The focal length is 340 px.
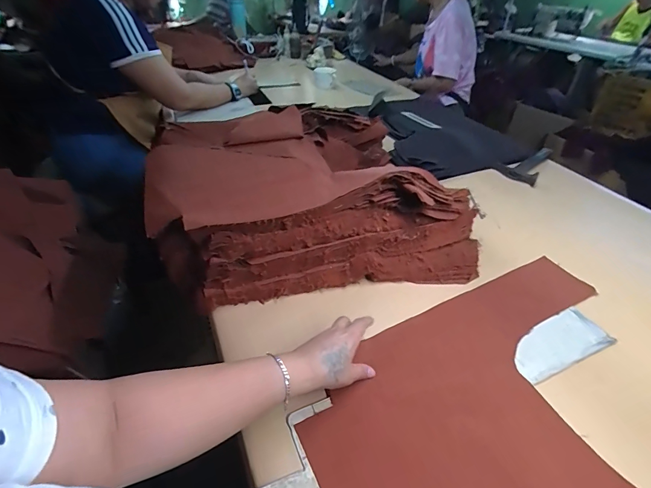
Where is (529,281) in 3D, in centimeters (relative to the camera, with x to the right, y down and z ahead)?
(34.4, 6.4, 58.2)

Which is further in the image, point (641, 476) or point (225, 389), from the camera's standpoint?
point (641, 476)

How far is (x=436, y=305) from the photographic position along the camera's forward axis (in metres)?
0.54

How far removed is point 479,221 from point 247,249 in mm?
474

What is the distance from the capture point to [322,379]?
0.37 metres

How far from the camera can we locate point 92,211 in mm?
1163

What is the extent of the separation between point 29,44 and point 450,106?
92.91 inches

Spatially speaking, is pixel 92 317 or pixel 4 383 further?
pixel 92 317

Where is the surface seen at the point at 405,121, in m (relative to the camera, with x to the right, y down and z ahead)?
(0.249, -0.380, 1.072)

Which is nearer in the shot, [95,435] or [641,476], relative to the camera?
[95,435]

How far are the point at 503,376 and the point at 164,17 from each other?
276.0 centimetres

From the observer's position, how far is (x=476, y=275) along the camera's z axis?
58.1cm

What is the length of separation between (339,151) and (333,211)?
308mm

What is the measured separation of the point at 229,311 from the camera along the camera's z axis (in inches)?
20.55

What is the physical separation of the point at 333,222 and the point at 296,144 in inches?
10.47

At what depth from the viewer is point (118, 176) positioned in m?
1.15

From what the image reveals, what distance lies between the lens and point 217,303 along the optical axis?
51.1 cm

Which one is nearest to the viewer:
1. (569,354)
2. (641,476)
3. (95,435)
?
(95,435)

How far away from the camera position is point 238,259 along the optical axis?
0.51m

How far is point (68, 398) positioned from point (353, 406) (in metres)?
0.28

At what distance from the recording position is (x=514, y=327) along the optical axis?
506 mm

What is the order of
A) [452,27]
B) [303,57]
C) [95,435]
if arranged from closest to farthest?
1. [95,435]
2. [452,27]
3. [303,57]

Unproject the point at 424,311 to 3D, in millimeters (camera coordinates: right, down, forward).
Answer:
(152, 104, 529)
